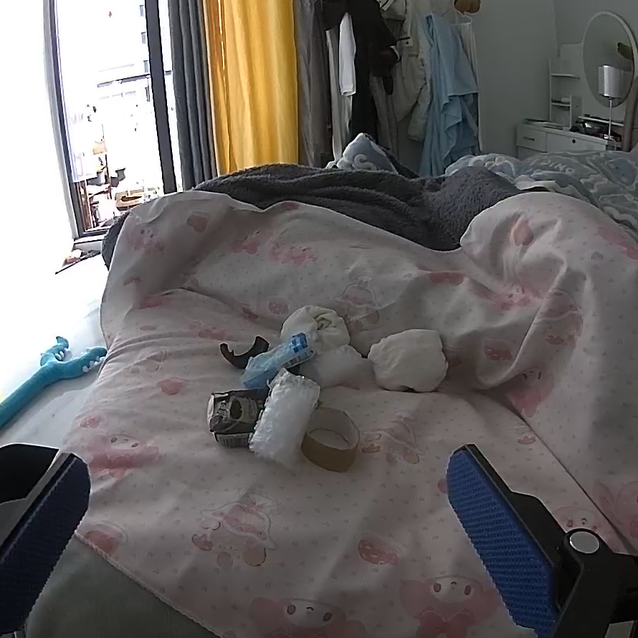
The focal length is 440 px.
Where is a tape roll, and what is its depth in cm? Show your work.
Pixel: (330, 440)
Opposite edges: (307, 430), (357, 448)
Size in pixels = √((357 − 307)² + (448 − 430)²) = 53 px
True size ≈ 4.0 cm
Distance = focal length × true size / size in pixels = 440 × 4.0 / 53 = 33.2 cm
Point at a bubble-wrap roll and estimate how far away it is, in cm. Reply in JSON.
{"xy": [284, 415], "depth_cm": 31.6}
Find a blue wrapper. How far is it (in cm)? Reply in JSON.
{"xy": [279, 359], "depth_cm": 39.2}
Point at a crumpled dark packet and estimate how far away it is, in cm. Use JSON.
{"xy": [234, 411], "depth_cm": 34.9}
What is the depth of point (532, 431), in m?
0.312
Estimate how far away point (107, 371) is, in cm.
48.9
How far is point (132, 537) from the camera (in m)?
0.266
